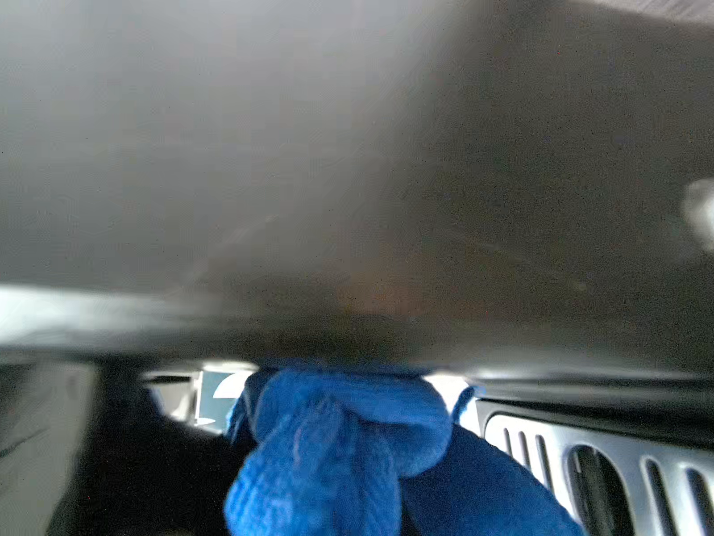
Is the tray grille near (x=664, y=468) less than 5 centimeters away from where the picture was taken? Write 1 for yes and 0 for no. 0
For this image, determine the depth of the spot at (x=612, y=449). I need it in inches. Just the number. 3.9
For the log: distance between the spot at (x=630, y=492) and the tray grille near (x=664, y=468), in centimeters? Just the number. 1.4
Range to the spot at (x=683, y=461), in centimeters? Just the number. 8.5
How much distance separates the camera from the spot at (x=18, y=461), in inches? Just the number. 2.4
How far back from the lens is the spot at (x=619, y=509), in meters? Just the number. 0.098
